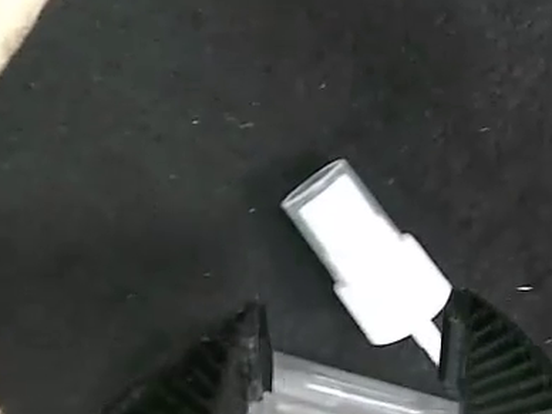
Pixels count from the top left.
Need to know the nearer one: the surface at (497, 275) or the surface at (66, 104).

the surface at (66, 104)

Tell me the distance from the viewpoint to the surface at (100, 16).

5.5 inches

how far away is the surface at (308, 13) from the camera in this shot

5.8 inches

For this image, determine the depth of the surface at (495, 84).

6.3 inches

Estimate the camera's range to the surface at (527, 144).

6.6 inches

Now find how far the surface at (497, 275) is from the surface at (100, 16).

4.8 inches

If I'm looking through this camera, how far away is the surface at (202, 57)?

5.8 inches

